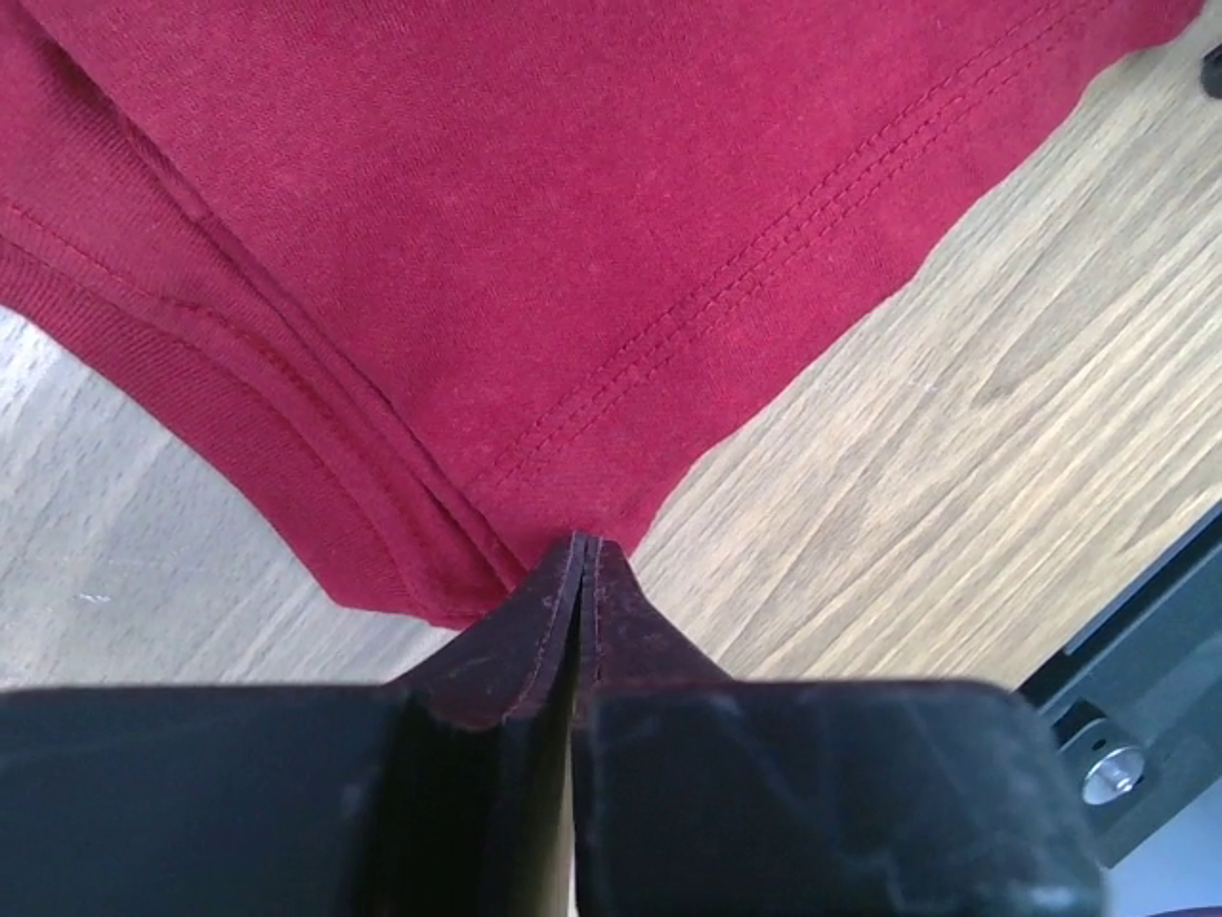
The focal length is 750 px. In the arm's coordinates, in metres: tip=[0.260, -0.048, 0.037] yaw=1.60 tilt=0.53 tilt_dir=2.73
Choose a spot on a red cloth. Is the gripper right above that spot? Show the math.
Red cloth: pixel (451, 268)
Where the gripper would land: (580, 536)
Gap right in the picture ≈ -0.021 m
Gap up in the picture ≈ 0.055 m
Picture right, in the arm's axes = (cos(yaw), sin(yaw)) = (cos(1.60), sin(1.60)) = (-0.029, 1.000)
Picture up, in the arm's axes = (-sin(yaw), cos(yaw)) = (-1.000, -0.029)
Move = gap right × picture right + gap up × picture up = -0.021 × (-0.029, 1.000) + 0.055 × (-1.000, -0.029) = (-0.054, -0.023) m
New position = tip + move = (0.260, -0.048) + (-0.054, -0.023) = (0.206, -0.071) m
Distance to move = √((-0.054)² + (-0.023)²) = 0.059 m
Lined up (within 0.02 m)? 0.059 ≥ 0.02, so no
